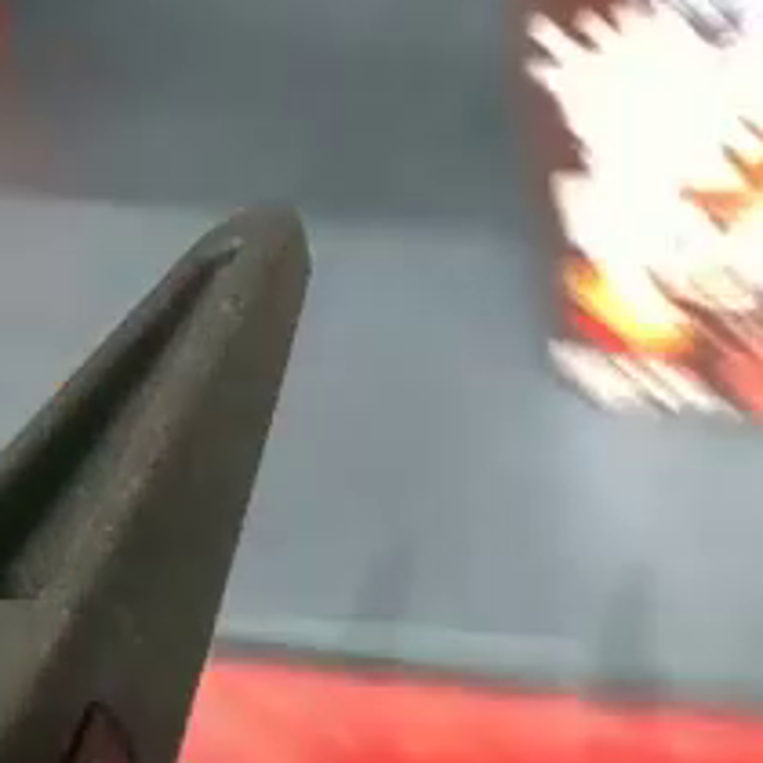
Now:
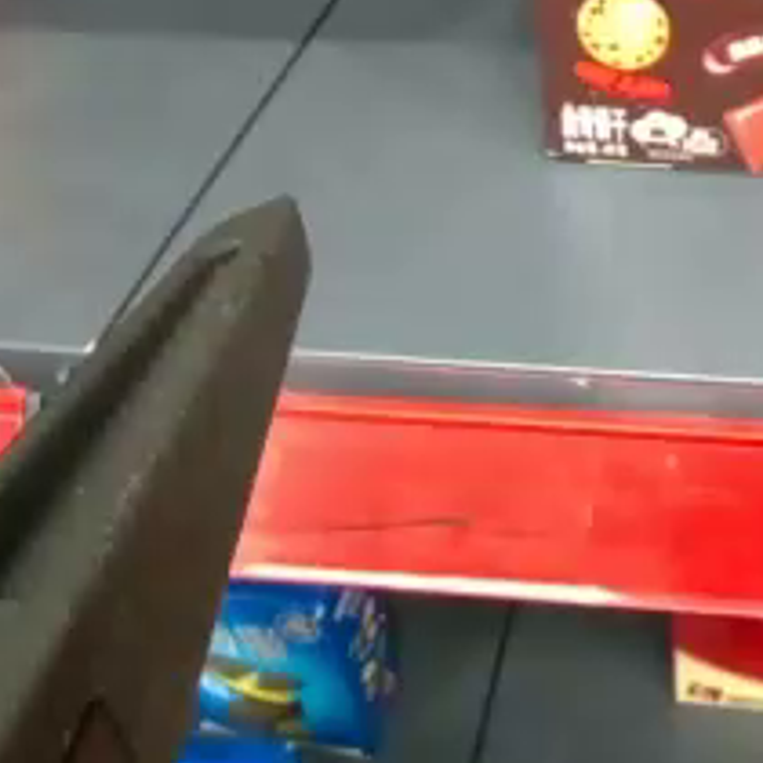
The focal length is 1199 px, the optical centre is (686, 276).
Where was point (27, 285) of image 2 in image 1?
hidden
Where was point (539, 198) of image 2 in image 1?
[543, 440]
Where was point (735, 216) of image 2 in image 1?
[737, 462]
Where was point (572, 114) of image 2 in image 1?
[572, 350]
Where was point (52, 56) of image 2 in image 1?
[76, 234]
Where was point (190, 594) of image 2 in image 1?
on the gripper
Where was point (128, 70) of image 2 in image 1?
[151, 257]
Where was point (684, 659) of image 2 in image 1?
hidden
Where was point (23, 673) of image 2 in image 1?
on the gripper
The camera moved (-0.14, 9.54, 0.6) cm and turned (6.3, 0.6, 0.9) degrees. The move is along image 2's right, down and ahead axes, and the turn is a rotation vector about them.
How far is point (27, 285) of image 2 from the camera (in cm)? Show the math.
In image 1: hidden, so can't triangulate
Depth ~ 27.0 cm
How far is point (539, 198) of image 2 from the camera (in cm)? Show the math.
In image 1: (543, 440)
Lens distortion: small
With the camera's turn undone = (543, 440) rotated by (-6.3, -0.6, -0.9) degrees = (531, 580)
Disparity in y = 580 - 198 = 382 px
Pixels from centre = 580 - 276 = 304 px
Depth = (focal length * move down - pixels from centre * move ahead) / disparity = (1199 * 9.54 - 304 * 0.6) / 382 = (11438.46 - 182.4) / 382 = 11256.06 / 382 = 29.5 cm
